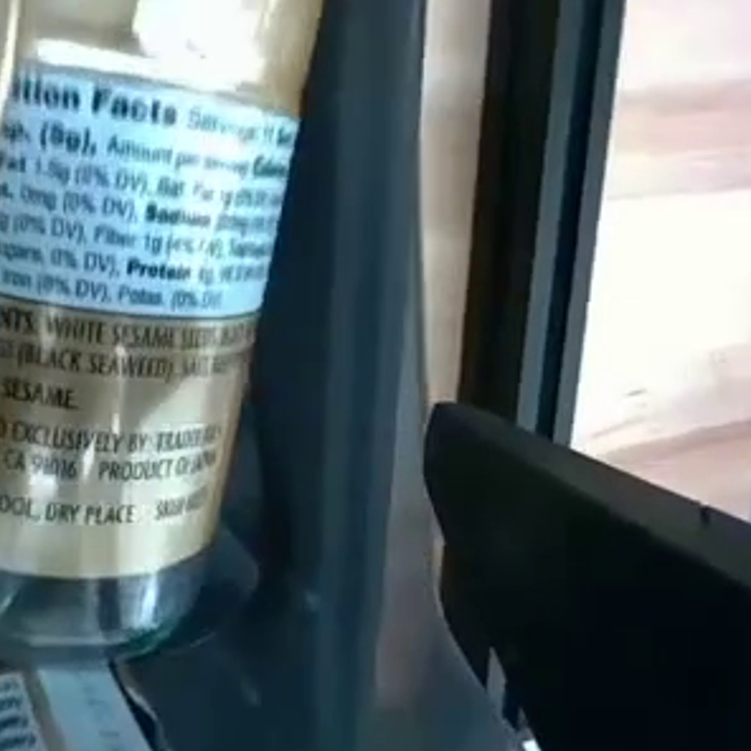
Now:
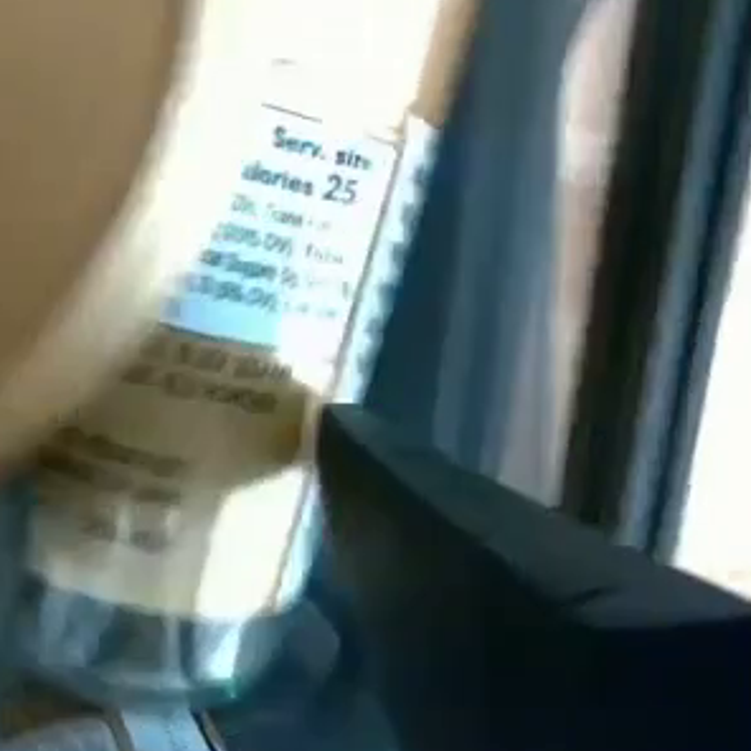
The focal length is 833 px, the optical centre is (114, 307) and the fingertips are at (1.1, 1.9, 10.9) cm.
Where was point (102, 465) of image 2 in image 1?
[1, 443]
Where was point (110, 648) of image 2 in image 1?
[21, 610]
